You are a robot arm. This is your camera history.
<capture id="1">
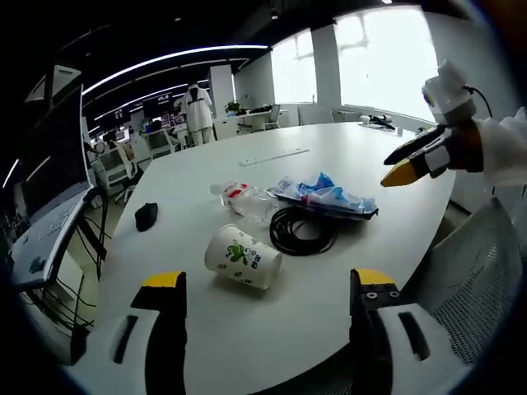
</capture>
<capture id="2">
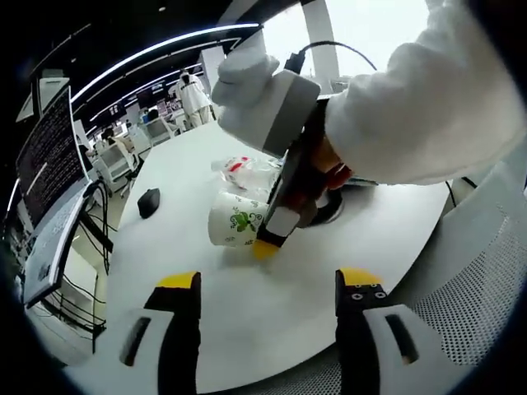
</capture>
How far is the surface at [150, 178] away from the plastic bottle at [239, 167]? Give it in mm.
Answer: 418 millimeters
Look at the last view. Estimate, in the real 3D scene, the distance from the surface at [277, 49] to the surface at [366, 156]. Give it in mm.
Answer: 4615 millimeters
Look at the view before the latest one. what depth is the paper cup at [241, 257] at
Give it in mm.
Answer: 195 millimeters
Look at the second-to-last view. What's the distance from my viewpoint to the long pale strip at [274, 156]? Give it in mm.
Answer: 659 millimeters
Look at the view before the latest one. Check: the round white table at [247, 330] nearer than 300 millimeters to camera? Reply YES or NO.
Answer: YES
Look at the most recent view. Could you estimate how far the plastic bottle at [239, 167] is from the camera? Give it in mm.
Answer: 315 millimeters
